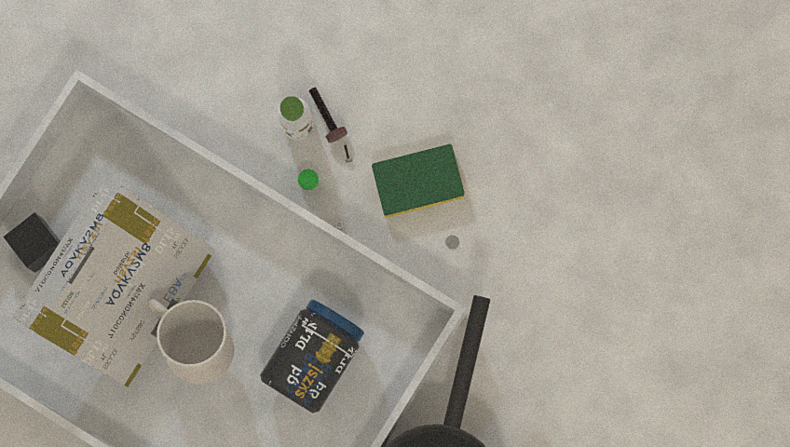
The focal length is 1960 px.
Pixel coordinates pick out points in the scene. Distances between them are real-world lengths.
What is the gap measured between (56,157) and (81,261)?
24.3 centimetres

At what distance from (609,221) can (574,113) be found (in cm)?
15.3

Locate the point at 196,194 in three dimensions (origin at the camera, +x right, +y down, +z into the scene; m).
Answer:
(-0.265, -0.039, 2.610)

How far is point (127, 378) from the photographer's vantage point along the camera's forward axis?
2.53 meters

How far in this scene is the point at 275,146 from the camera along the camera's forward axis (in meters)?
2.62

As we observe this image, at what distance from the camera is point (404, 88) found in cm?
262.4

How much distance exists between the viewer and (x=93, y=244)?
2436 mm

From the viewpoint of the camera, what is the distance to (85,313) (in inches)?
96.76

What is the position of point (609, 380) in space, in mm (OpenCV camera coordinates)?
(280, 205, 2554)

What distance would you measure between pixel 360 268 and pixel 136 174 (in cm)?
32.7

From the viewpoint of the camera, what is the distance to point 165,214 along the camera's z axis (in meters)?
2.61

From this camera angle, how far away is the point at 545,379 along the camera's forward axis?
8.390 ft

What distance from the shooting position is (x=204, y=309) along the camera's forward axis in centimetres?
249.0

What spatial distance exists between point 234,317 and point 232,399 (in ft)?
0.35
